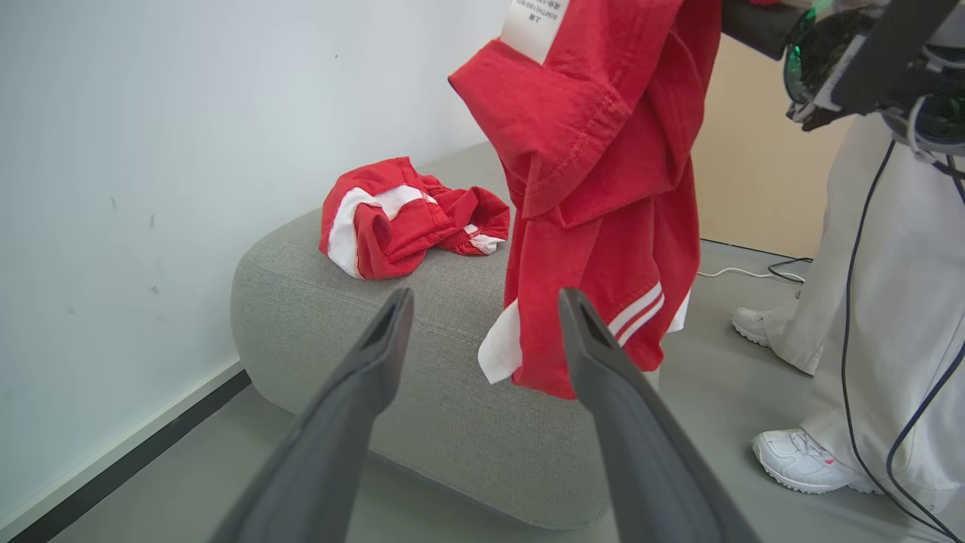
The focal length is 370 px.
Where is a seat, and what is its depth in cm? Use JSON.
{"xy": [338, 332], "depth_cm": 41.5}
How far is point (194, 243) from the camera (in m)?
0.532
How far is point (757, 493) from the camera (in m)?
0.579
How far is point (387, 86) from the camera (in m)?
0.811
